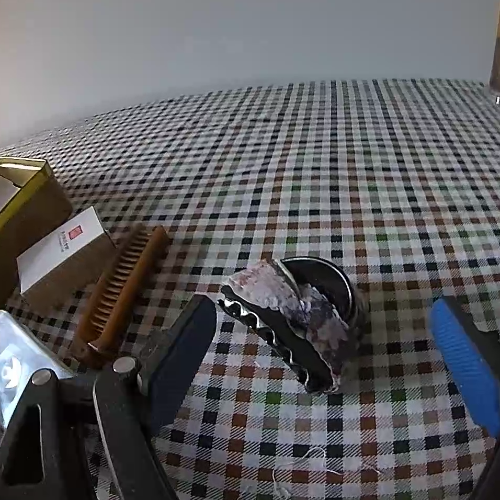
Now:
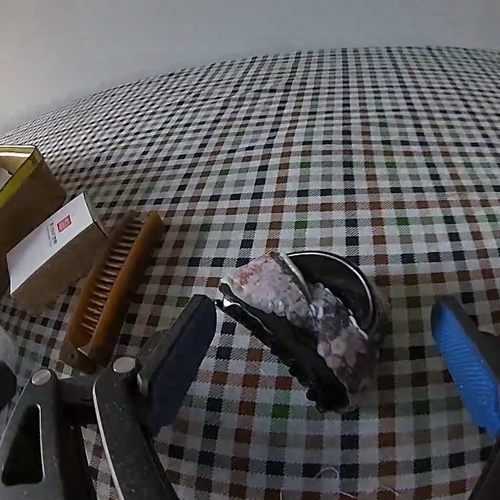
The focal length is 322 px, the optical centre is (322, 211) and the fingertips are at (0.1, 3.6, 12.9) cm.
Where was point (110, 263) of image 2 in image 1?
[120, 269]
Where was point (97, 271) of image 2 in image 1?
[107, 276]
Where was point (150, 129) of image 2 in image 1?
[153, 152]
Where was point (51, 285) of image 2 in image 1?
[61, 288]
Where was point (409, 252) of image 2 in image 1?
[387, 264]
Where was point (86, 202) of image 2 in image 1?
[95, 214]
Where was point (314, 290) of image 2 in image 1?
[303, 289]
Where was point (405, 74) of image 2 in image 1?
[389, 106]
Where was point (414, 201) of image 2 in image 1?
[393, 220]
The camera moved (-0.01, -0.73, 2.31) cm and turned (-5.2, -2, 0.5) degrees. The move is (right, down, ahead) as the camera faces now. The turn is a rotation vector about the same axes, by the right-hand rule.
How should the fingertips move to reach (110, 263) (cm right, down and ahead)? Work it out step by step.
In image 1: (120, 269)
Lens distortion: too large to triangulate
Estimated depth ≈ 14.2 cm
Right of the camera ≈ -11.2 cm
Down from the camera ≈ 2.7 cm
From the fingertips = (right, down, depth) − fingertips = (-11.2, 2.7, 14.2) − (0.1, 3.6, 12.9) = (-11.3, -0.9, 1.3) cm
Is that point where the fingertips would close? no
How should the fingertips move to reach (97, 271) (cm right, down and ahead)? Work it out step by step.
In image 1: (107, 276)
Lens distortion: too large to triangulate
Estimated depth ≈ 13.7 cm
Right of the camera ≈ -11.8 cm
Down from the camera ≈ 3.1 cm
From the fingertips = (right, down, depth) − fingertips = (-11.8, 3.1, 13.7) − (0.1, 3.6, 12.9) = (-11.9, -0.5, 0.8) cm
Is that point where the fingertips would close? no
